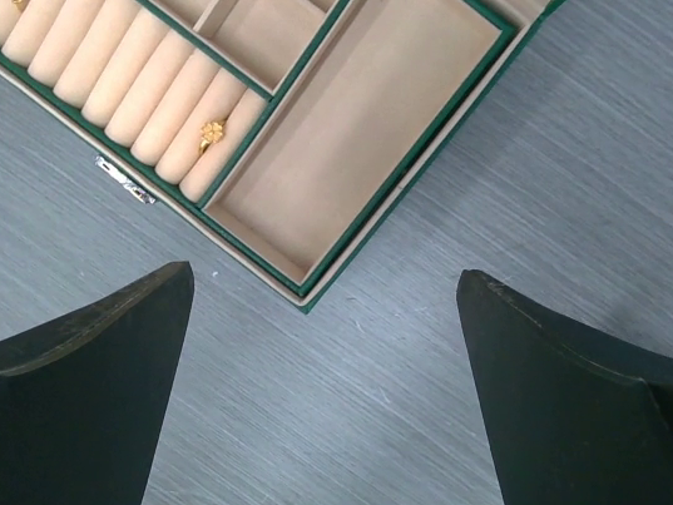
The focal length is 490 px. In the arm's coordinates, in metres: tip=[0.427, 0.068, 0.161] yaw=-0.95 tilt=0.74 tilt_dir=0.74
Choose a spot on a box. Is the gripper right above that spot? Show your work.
Box: pixel (275, 73)
Spot straight below the gripper: (345, 232)
Error right in the picture ≈ -0.037 m
Error up in the picture ≈ 0.077 m
Picture right, in the arm's axes = (cos(yaw), sin(yaw)) = (cos(-0.95), sin(-0.95)) = (0.582, -0.813)
Picture up, in the arm's axes = (-sin(yaw), cos(yaw)) = (0.813, 0.582)
Move = error right × picture right + error up × picture up = -0.037 × (0.582, -0.813) + 0.077 × (0.813, 0.582) = (0.041, 0.075) m
New position = tip + move = (0.427, 0.068) + (0.041, 0.075) = (0.468, 0.143) m
Distance to move = √(0.041² + 0.075²) = 0.085 m
Lined up (within 0.02 m)? 0.085 ≥ 0.02, so no
